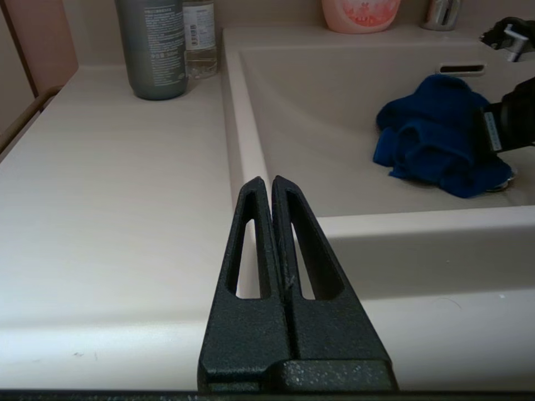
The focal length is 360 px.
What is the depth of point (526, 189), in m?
0.41
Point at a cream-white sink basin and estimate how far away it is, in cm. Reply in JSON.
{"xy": [325, 140], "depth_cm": 47.6}
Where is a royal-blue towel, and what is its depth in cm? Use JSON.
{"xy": [436, 136], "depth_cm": 38.7}
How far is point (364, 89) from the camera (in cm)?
47.3
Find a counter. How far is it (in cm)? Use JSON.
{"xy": [74, 195], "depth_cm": 31.1}
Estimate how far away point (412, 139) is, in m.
0.41
